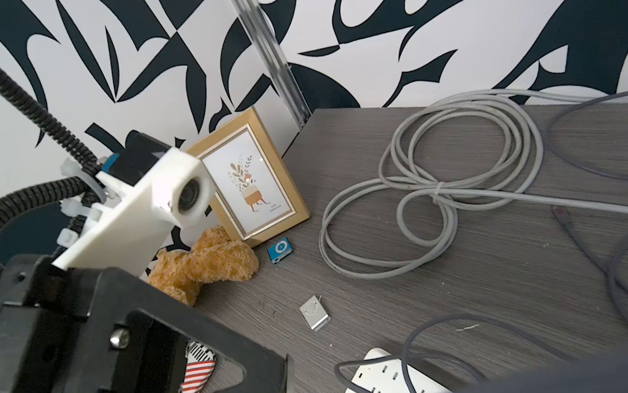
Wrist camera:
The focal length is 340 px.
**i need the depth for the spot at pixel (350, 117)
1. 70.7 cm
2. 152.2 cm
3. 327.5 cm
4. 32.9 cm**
1

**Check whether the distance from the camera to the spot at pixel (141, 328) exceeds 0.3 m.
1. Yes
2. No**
2

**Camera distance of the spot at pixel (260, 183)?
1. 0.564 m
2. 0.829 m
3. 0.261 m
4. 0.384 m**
1

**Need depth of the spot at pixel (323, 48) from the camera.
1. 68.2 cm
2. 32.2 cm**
1

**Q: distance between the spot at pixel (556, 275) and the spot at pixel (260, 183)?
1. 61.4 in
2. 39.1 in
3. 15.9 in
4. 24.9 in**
3

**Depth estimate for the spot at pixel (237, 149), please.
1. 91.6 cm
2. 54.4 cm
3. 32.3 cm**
2

